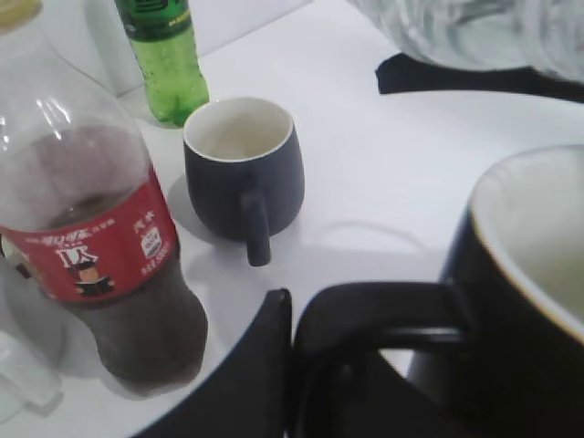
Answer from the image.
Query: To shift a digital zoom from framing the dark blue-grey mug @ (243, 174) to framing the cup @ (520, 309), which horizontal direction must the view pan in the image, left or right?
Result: right
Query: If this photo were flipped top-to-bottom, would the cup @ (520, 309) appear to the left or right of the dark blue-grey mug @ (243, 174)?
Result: right
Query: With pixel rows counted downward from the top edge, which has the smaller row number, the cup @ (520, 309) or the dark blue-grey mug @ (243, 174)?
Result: the dark blue-grey mug
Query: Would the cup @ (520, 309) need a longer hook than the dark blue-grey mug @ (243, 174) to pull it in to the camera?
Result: no
